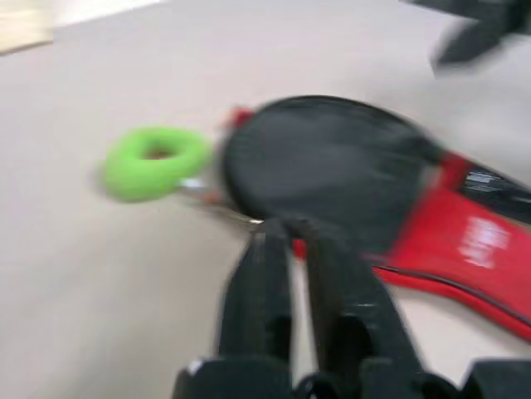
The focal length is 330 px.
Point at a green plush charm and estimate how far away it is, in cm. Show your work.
Pixel: (146, 165)
Endpoints: (105, 164), (205, 164)
Span in pixels = 205 − 105 = 100 px
Real span ≈ 7.2 cm
Depth = focal length × real span / span in pixels = 330 × 7.2 / 100 = 23.8 cm
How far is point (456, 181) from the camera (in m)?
0.234
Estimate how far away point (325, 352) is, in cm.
6.7
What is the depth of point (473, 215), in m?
0.213
